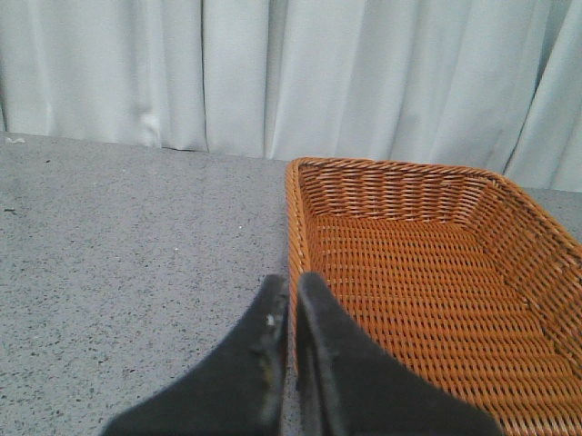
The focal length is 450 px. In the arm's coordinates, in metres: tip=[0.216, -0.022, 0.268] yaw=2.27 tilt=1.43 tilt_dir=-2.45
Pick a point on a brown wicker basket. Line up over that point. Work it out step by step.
Brown wicker basket: pixel (456, 272)
Spot straight below the gripper: below the image
Offset right in the image ≈ 0.175 m
Offset up in the image ≈ 0.242 m
Image right, in the arm's axes = (cos(yaw), sin(yaw)) = (cos(2.27), sin(2.27)) = (-0.644, 0.765)
Image up, in the arm's axes = (-sin(yaw), cos(yaw)) = (-0.765, -0.644)
Move = offset right × image right + offset up × image up = 0.175 × (-0.644, 0.765) + 0.242 × (-0.765, -0.644) = (-0.298, -0.022) m
Target = tip + move = (0.216, -0.022) + (-0.298, -0.022) = (-0.082, -0.044) m
Length of the move = √((-0.298)² + (-0.022)²) = 0.299 m
Lined up before moving (within 0.02 m)? 0.299 ≥ 0.02, so no
